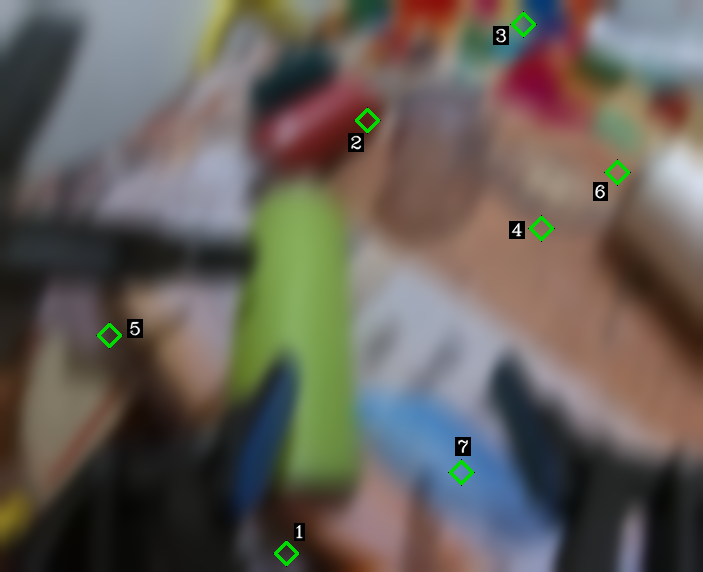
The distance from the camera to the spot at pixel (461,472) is 17.4 cm.
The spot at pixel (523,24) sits 63.6 cm from the camera.
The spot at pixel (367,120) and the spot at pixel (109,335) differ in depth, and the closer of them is the spot at pixel (367,120).
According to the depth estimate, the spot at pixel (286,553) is 29.3 cm from the camera.
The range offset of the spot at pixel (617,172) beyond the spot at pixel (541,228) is 11.8 cm.
